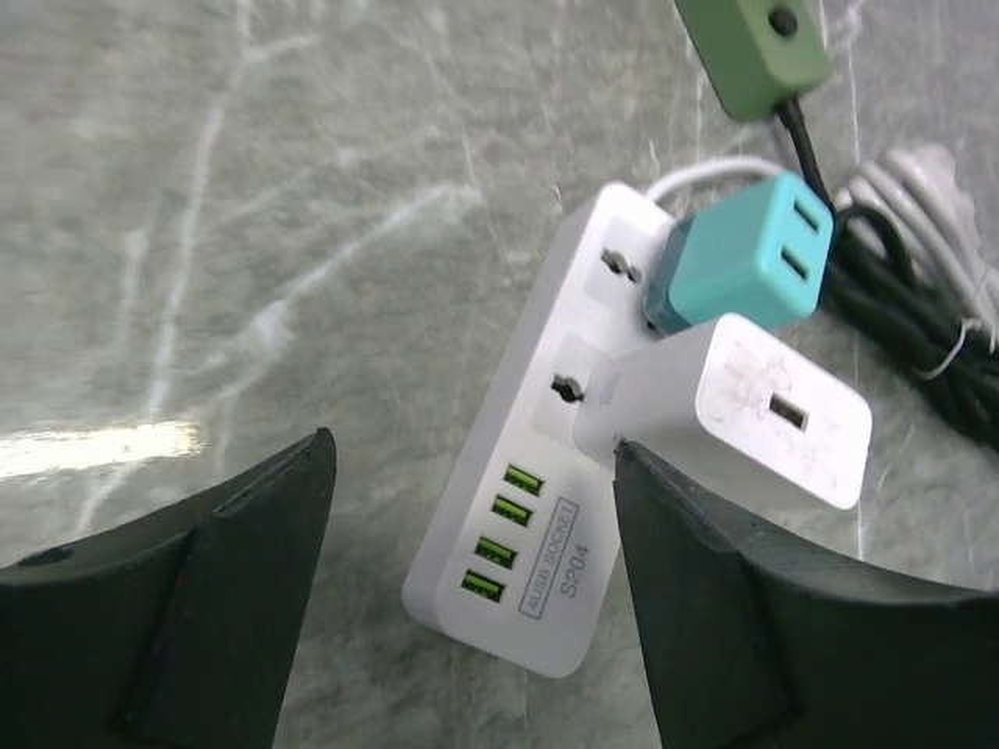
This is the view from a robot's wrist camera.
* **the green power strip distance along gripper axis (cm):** 20.5
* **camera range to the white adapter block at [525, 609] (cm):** 16.8
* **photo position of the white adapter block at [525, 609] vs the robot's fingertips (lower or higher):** lower
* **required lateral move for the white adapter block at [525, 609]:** right
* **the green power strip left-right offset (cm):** right by 12.1
